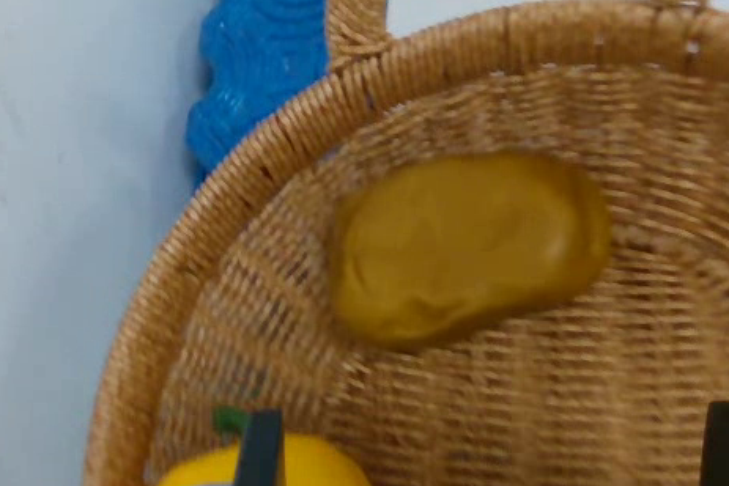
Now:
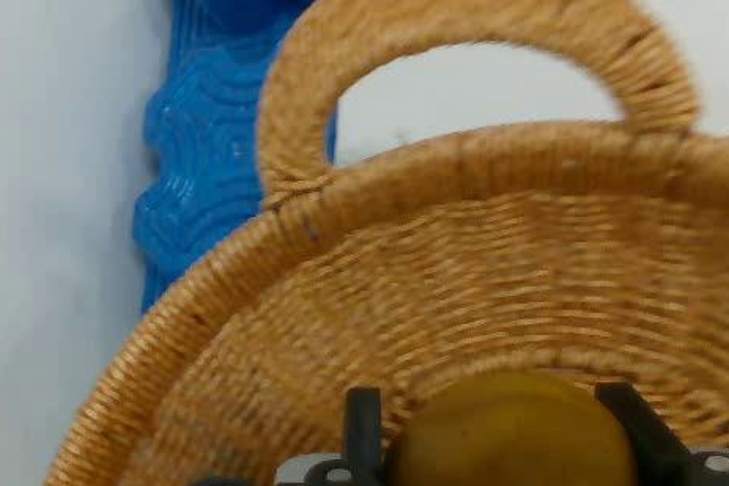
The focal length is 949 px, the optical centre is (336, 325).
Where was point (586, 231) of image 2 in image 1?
[612, 111]
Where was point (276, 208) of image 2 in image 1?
[339, 71]
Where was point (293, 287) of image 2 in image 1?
[348, 153]
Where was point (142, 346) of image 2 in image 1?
[216, 191]
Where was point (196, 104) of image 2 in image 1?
[250, 21]
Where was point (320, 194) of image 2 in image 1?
[379, 59]
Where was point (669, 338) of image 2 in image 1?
[683, 214]
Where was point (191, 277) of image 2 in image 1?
[261, 131]
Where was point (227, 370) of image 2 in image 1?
[285, 228]
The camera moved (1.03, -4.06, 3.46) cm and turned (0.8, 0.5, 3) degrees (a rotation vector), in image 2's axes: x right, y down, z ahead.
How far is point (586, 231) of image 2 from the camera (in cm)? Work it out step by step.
In image 1: (612, 111)
Lens distortion: small
Corrected for the turn = (612, 111) rotated by (-0.8, -0.5, -3) degrees = (591, 112)
Parallax in y = 112 - 231 = -119 px
Pixels from centre = 112 - 325 = -213 px
Depth = (focal length * move down - pixels from centre * move ahead) / parallax = (949 * (-4.06) - (-213) * 3.46) / (-119) = (-3852.94 - (-736.98)) / (-119) = -3115.96 / (-119) = 26.2 cm
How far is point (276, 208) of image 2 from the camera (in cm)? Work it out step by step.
In image 1: (339, 71)
Lens distortion: small
Corrected for the turn = (339, 71) rotated by (-0.8, -0.5, -3) degrees = (318, 86)
Parallax in y = 86 - 208 = -122 px
Pixels from centre = 86 - 325 = -239 px
Depth = (focal length * move down - pixels from centre * move ahead) / parallax = (949 * (-4.06) - (-239) * 3.46) / (-122) = (-3852.94 - (-826.94)) / (-122) = -3026 / (-122) = 24.8 cm
